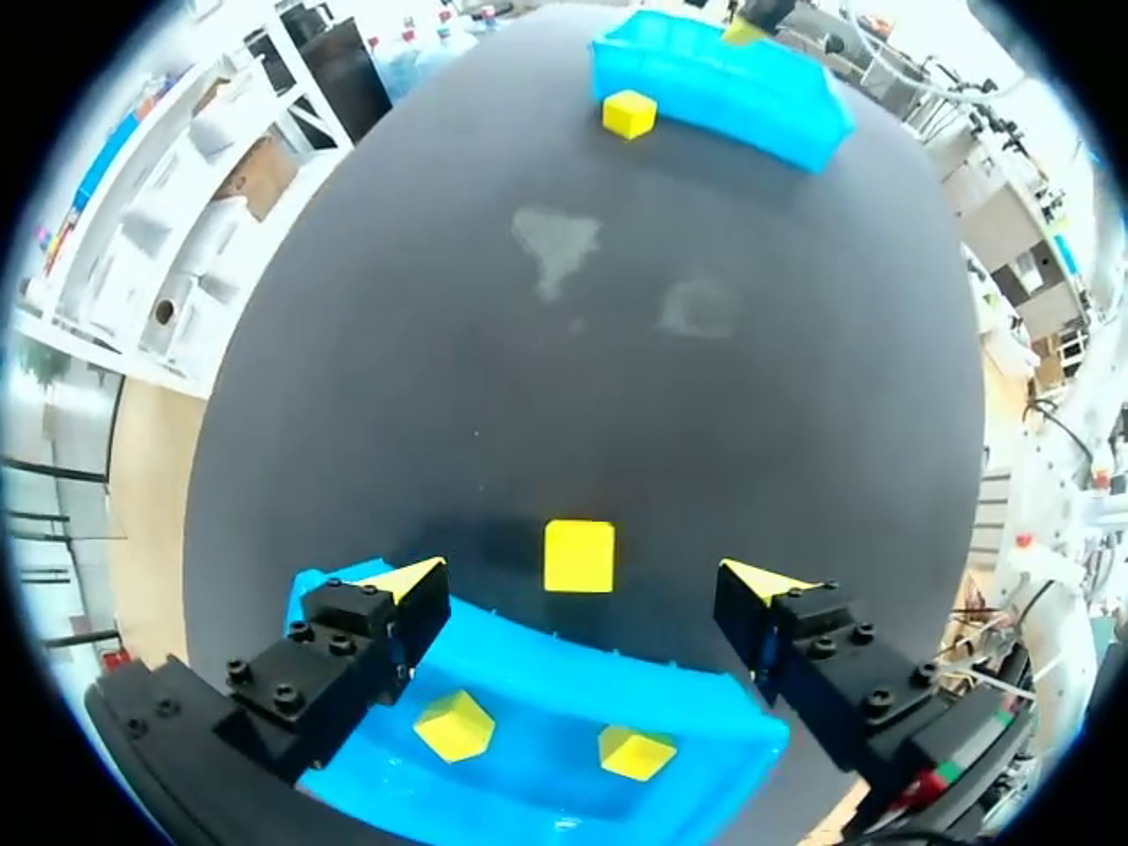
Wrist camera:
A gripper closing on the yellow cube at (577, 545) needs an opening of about thirty millimetres.
